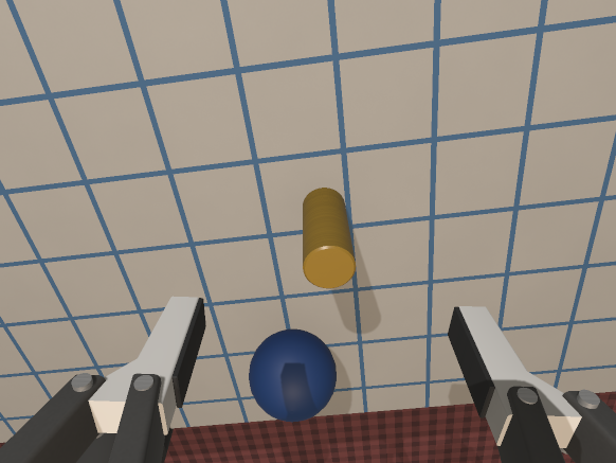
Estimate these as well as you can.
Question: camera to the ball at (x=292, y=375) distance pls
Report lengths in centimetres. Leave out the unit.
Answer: 26

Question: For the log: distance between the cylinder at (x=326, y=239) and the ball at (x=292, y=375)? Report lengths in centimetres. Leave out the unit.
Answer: 10

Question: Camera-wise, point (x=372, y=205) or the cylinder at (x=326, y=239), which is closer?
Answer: cylinder at (x=326, y=239)

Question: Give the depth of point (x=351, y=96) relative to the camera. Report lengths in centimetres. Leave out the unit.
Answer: 22

